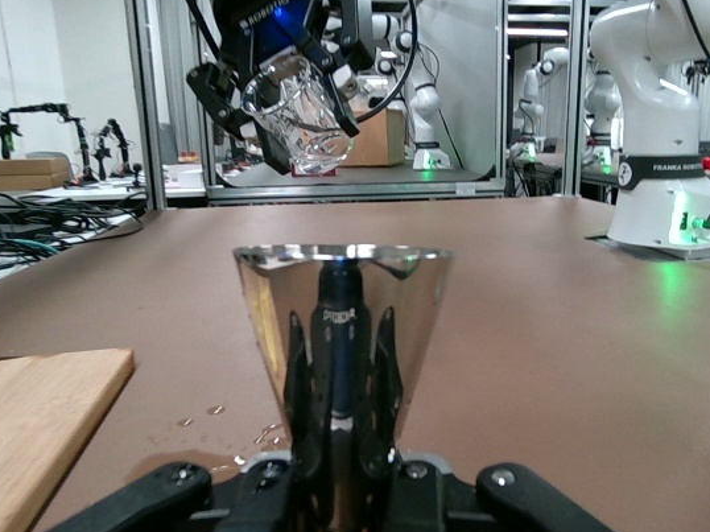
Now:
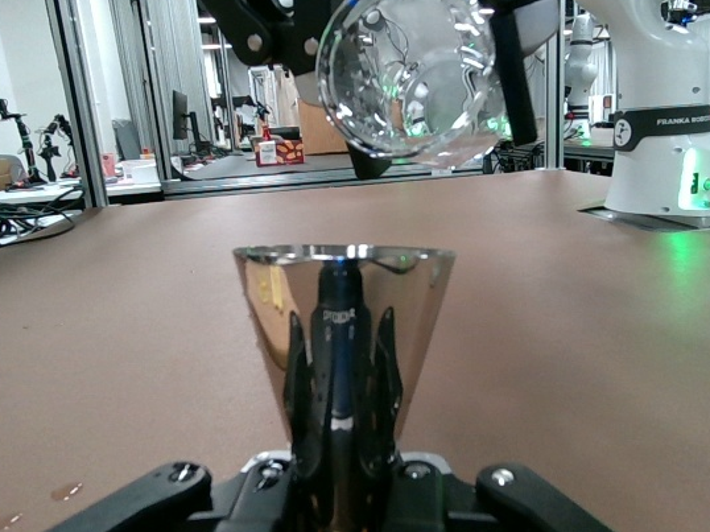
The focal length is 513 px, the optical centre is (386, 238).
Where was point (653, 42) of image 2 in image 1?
[647, 100]
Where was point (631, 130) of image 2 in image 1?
[631, 172]
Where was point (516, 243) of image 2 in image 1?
[527, 264]
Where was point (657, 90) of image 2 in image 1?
[653, 140]
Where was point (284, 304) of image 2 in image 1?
moved
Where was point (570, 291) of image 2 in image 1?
[565, 304]
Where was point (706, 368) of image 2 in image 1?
[654, 364]
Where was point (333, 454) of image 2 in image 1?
on the gripper
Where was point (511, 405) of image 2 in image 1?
[509, 379]
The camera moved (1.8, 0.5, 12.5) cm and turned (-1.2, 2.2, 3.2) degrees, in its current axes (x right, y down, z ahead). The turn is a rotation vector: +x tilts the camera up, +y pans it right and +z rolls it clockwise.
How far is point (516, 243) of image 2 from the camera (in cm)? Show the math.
Match in image 1: (527, 264)
Lens distortion: small
With the camera's turn undone = (527, 264) rotated by (1.2, -2.2, -3.2) degrees = (507, 246)
Disparity in x = 507 − 516 = -9 px, too small to triangulate
Depth ≈ 63.0 cm
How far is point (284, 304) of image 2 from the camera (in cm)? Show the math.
Match in image 1: it moved, so can't triangulate
Depth ≈ 9.7 cm
